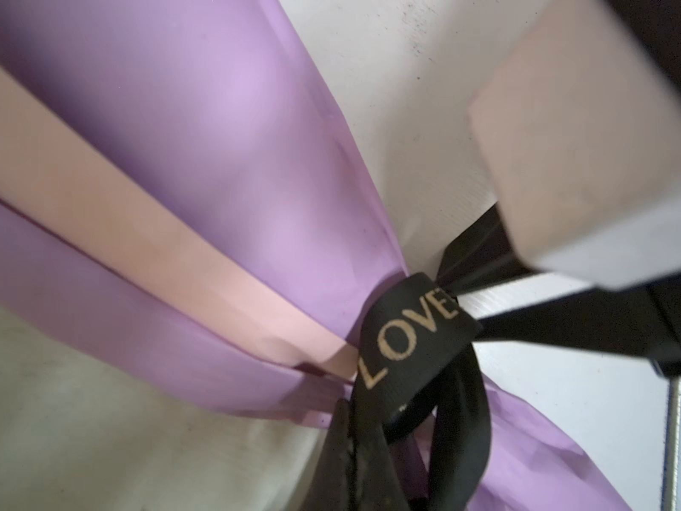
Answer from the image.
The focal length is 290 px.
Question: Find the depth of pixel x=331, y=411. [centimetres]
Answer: 11

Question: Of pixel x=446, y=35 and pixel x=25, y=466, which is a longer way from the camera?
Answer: pixel x=446, y=35

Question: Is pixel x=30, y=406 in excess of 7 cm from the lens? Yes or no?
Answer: Yes.

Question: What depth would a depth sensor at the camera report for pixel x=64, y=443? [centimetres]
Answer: 13

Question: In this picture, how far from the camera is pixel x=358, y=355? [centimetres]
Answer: 9

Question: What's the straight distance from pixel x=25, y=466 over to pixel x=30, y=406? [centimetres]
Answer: 2

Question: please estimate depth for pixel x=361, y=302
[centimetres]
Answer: 9

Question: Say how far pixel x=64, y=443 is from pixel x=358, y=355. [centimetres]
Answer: 14

